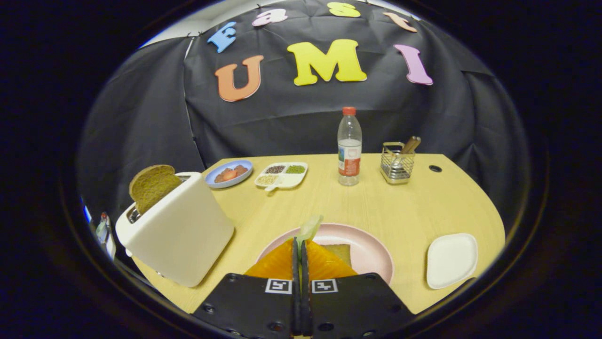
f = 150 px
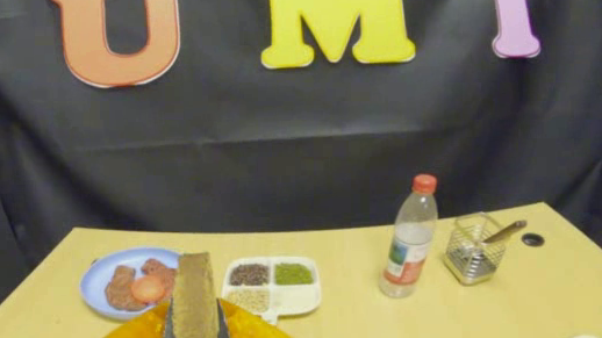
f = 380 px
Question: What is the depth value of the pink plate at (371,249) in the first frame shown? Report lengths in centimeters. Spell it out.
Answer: Twenty centimetres

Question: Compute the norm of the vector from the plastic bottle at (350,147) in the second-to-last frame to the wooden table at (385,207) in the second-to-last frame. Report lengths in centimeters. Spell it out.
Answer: Nineteen centimetres

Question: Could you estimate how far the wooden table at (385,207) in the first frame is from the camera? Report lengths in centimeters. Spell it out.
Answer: Thirty-two centimetres

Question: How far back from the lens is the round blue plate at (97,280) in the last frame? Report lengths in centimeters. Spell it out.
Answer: Fifty-six centimetres

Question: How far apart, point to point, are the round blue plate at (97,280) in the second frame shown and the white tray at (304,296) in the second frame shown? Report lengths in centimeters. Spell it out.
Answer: Thirty-six centimetres

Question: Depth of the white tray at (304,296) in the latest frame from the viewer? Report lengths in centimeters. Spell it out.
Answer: Fifty-nine centimetres

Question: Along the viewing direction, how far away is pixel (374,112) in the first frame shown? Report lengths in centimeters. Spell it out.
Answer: Sixty-four centimetres

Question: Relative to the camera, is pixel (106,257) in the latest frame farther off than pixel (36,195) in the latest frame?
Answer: No

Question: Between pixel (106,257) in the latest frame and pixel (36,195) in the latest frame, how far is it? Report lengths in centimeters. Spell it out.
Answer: Thirty-six centimetres

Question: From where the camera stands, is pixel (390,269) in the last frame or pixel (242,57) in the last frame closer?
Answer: Pixel (390,269) in the last frame

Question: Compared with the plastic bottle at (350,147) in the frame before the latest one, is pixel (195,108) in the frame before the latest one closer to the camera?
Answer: No

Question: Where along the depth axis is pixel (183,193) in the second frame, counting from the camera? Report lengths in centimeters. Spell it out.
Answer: Eighty-five centimetres

